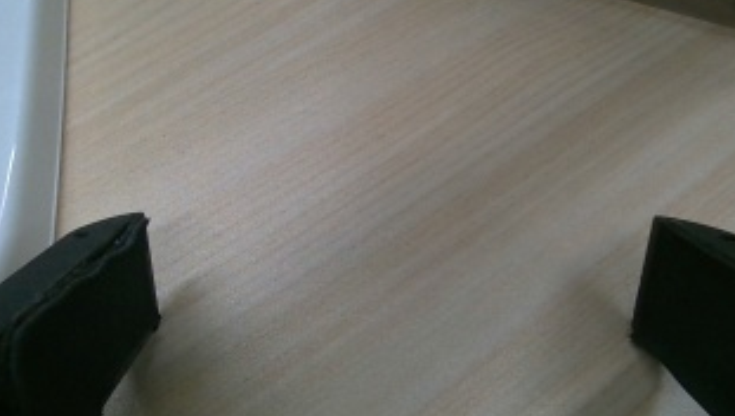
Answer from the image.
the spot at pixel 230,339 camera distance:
0.10 meters
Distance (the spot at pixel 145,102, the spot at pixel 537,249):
0.10 meters
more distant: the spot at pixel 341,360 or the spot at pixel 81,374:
The spot at pixel 341,360
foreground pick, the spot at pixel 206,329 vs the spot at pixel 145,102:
The spot at pixel 206,329
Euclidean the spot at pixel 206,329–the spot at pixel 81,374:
0.03 meters
